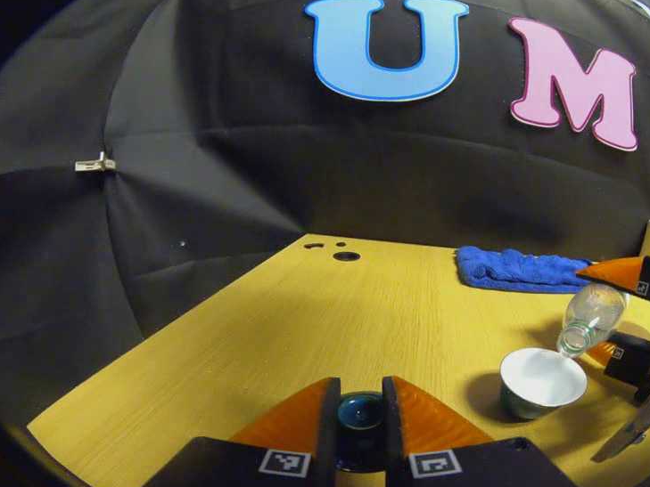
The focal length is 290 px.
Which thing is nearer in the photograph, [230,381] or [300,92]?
[230,381]

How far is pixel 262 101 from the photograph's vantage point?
573 millimetres

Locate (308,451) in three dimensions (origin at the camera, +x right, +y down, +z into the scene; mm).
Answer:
(-9, 77, 71)

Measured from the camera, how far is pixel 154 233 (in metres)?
0.63

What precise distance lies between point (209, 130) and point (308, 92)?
0.27 m

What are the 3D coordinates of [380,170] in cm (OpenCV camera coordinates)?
(11.5, -17.9, 59.6)

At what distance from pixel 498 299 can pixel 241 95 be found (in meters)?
0.72

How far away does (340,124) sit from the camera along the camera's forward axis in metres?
0.56

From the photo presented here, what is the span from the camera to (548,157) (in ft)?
1.48

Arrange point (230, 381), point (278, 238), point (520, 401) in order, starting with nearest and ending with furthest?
point (520, 401)
point (230, 381)
point (278, 238)

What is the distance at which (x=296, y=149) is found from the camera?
62.0 cm

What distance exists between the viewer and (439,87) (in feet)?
1.50

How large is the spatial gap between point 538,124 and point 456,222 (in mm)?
321

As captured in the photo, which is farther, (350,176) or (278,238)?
(278,238)

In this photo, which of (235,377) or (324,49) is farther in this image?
(324,49)

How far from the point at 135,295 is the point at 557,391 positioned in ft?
2.61

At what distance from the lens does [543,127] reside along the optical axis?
0.42m

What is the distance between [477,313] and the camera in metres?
0.37

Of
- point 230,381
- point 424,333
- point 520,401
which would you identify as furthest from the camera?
point 424,333

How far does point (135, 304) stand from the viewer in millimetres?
588

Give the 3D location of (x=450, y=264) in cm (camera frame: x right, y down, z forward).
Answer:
(26.2, 5.0, 56.4)

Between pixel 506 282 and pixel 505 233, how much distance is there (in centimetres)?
20.1

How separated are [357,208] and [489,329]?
430 mm
